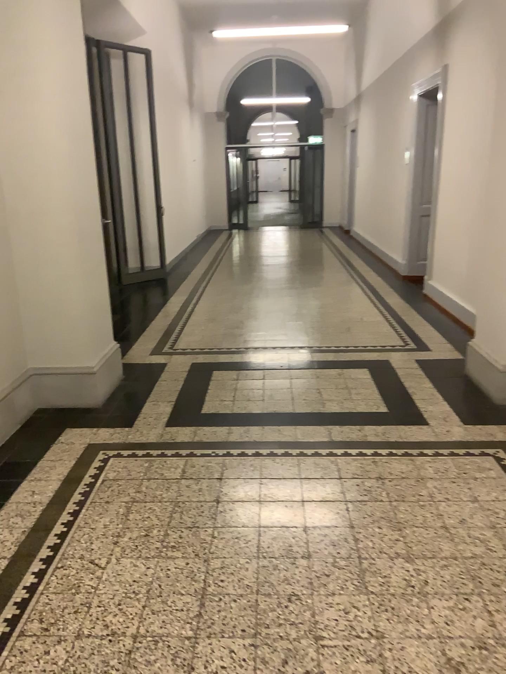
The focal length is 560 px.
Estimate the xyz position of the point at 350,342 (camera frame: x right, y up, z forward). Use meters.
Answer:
(0.86, -0.11, 4.92)

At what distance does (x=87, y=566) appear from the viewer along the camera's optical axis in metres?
2.21

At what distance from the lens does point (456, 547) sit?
7.47 ft

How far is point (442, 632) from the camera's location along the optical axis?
187 centimetres

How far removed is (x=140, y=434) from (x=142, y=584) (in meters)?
1.31

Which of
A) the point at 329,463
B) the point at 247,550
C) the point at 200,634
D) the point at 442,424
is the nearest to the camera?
the point at 200,634

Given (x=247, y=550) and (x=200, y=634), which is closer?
(x=200, y=634)

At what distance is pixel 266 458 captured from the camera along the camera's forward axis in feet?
10.0

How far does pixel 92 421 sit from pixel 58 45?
88.0 inches

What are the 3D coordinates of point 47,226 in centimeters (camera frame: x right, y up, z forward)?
(-125, 63, 344)

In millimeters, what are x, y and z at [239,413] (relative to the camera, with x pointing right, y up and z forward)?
(-77, -537, 3609)

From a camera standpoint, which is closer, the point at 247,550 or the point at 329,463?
the point at 247,550

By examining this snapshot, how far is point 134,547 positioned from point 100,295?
2.12 metres

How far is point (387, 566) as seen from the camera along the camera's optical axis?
7.15ft

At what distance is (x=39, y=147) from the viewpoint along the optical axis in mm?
3332

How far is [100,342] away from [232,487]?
1752 millimetres

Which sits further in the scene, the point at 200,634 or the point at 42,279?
the point at 42,279

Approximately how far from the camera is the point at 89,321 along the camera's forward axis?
386 centimetres

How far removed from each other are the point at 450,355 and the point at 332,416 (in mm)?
1587

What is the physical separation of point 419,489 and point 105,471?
158cm

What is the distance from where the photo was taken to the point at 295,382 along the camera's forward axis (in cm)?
411

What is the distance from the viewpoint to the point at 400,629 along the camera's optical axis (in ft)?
6.17

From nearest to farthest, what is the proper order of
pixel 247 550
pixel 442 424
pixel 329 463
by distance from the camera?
pixel 247 550
pixel 329 463
pixel 442 424
